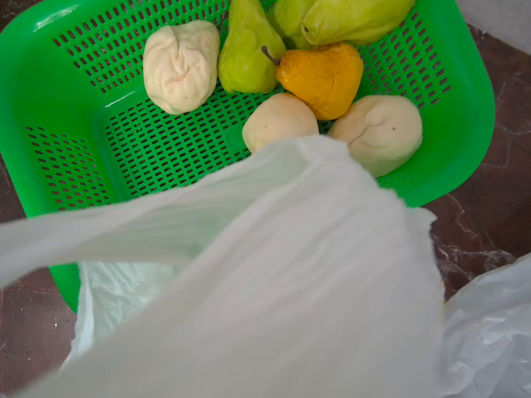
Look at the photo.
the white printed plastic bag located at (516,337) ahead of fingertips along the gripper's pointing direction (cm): 9.3
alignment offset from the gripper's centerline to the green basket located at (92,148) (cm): left 16.5, then up 3.0
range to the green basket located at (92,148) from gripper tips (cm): 27.5
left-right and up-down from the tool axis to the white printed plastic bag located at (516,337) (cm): right 25.7, then down 10.3
